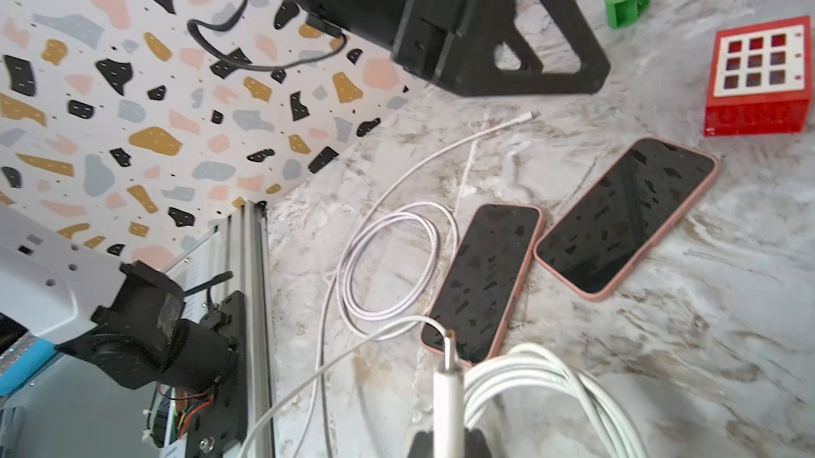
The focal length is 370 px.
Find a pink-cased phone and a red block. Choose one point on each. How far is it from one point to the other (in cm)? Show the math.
Pink-cased phone: at (602, 295), depth: about 28.0 cm
Red block: at (760, 94), depth: about 28.4 cm
Gap in the image plane: about 18.9 cm
Depth gap = 28.4 - 28.0 = 0.4 cm
Straight-line distance = sqrt(gap in the image plane^2 + depth gap^2) = sqrt(18.9^2 + 0.4^2) = 18.9 cm
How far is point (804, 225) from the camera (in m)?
0.250
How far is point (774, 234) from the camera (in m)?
0.256
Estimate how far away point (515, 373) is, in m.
0.221
